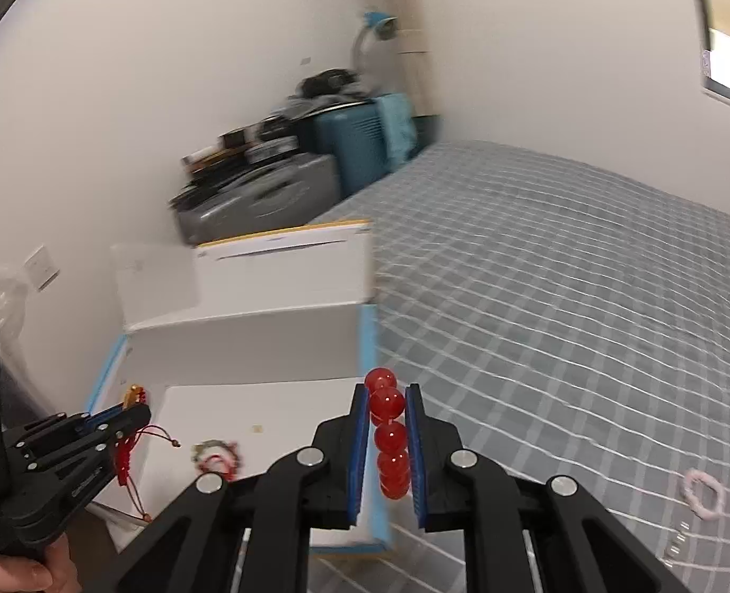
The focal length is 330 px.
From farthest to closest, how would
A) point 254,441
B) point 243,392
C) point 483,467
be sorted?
point 243,392, point 254,441, point 483,467

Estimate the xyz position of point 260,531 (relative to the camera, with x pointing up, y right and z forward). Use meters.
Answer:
(-0.044, -0.021, 0.048)

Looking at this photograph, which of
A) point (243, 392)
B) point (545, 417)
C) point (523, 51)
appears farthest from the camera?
point (523, 51)

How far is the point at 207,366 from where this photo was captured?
39.7 centimetres

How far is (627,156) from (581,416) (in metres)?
0.93

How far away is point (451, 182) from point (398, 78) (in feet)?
1.69

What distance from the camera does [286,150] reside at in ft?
2.78

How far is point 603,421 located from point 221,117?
3.746 feet

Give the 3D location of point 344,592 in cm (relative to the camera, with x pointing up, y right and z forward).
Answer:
(-26.3, -2.6, 20.1)

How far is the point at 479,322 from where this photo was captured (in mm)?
463

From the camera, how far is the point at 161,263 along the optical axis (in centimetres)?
46.4

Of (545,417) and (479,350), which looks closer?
(545,417)

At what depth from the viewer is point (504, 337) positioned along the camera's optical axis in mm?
431

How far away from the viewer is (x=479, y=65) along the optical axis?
89.2 cm

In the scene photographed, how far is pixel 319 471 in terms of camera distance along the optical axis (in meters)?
0.07

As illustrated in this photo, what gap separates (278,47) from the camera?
2.744ft

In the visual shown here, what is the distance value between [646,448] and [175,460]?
1.908ft

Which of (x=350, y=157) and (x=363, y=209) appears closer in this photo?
(x=363, y=209)

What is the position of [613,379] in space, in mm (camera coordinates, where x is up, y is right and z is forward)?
(-108, 330, 332)

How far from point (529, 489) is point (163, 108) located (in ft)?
3.46

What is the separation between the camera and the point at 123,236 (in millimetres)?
737

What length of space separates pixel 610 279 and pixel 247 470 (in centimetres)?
67.4
